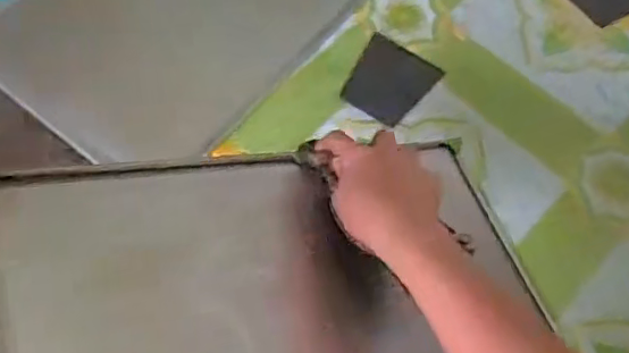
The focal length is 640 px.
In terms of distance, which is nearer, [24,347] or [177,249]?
[24,347]

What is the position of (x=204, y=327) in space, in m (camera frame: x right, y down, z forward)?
(-0.074, 0.102, 0.452)

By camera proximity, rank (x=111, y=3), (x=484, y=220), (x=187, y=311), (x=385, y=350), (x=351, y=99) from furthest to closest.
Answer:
(x=111, y=3)
(x=351, y=99)
(x=484, y=220)
(x=385, y=350)
(x=187, y=311)

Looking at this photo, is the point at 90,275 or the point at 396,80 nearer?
the point at 90,275

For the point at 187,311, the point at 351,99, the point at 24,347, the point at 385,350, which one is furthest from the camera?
the point at 351,99

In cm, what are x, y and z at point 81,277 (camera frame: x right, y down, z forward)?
(-14.4, 6.2, 41.6)

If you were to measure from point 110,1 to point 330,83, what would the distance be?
0.31 meters

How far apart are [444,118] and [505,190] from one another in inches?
4.00

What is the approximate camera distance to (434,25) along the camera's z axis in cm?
74.6

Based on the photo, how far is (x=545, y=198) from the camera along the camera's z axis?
2.164ft

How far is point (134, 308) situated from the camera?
0.43m

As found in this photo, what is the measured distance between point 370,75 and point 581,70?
25.0 cm

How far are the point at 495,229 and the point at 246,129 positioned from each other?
0.28 metres

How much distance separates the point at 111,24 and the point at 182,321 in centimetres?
49.4

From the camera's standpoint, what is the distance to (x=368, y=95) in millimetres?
705

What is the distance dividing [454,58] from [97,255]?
45.5 cm

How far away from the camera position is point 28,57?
77.2 cm

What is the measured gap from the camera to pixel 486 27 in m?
0.77

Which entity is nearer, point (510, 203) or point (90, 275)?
point (90, 275)

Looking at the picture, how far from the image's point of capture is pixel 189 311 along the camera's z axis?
0.45 m

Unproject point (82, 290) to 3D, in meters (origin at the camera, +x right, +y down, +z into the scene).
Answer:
(-0.142, 0.069, 0.414)

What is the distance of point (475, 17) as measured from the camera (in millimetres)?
785

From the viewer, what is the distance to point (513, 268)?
0.62 metres
